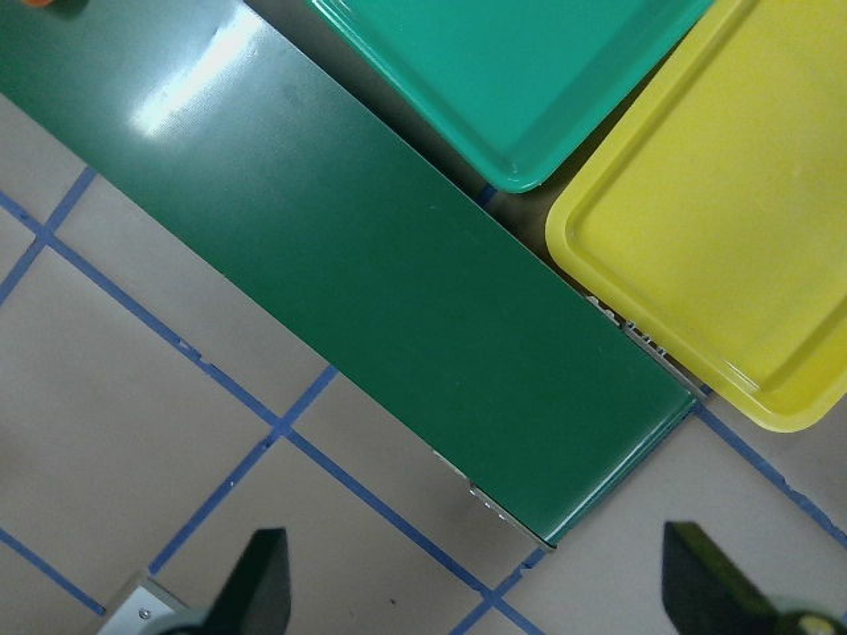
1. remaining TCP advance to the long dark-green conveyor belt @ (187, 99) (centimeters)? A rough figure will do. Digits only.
26
